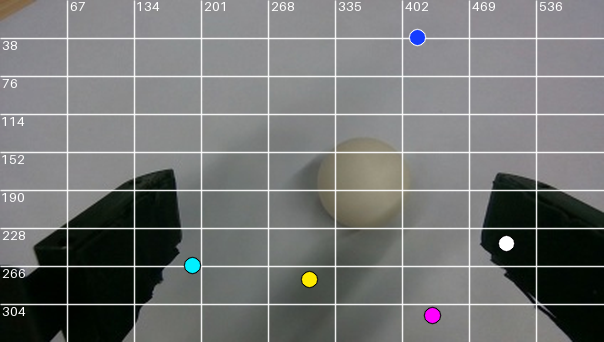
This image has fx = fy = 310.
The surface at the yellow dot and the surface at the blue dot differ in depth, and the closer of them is the surface at the yellow dot.
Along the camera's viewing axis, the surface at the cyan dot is 146 millimeters out.
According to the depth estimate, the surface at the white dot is 68 millimeters from the camera.
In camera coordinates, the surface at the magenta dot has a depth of 136 millimeters.
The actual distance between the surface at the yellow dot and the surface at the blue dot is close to 156 millimeters.
